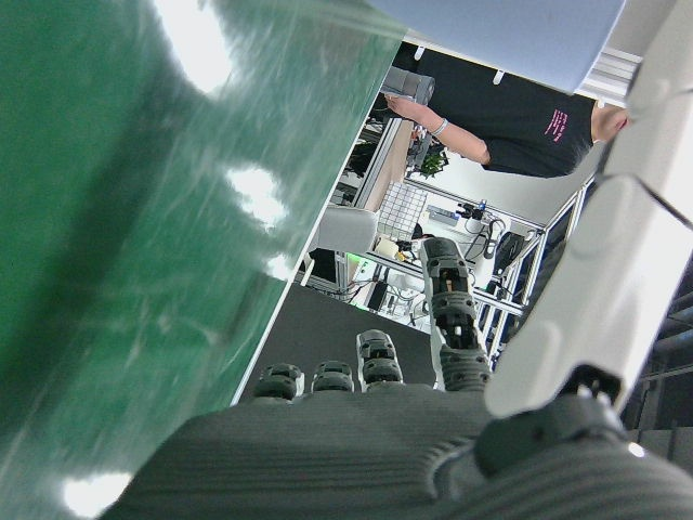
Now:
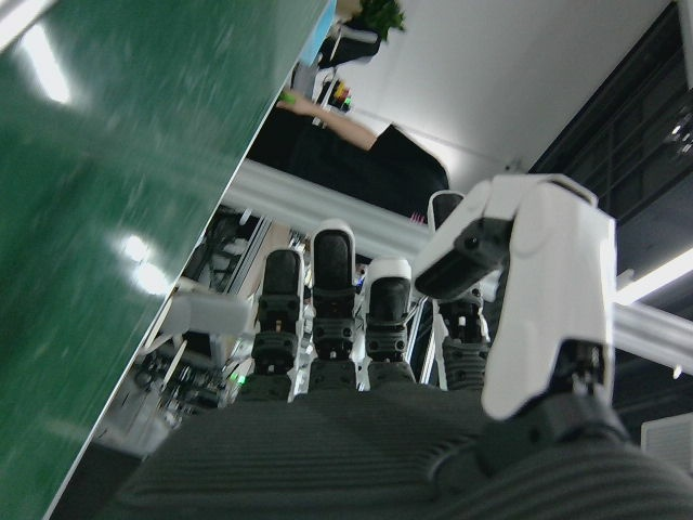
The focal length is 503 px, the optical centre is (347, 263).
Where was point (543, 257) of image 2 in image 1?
moved
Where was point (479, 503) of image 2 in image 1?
on the gripper
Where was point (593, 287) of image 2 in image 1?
moved
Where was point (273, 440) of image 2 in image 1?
on the gripper
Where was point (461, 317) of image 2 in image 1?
moved
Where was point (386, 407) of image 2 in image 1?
on the gripper
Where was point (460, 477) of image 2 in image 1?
on the gripper
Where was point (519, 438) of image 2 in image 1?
on the gripper
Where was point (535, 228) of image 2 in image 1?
moved
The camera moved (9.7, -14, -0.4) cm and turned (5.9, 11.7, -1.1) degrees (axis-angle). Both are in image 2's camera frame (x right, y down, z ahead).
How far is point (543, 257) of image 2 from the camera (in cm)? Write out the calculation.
Match in image 1: it moved, so can't triangulate
Depth by eye ~ 9.6 cm
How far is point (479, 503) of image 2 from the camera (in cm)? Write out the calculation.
Match in image 1: it moves with the camera, so can't triangulate
Depth by eye ~ 7.5 cm
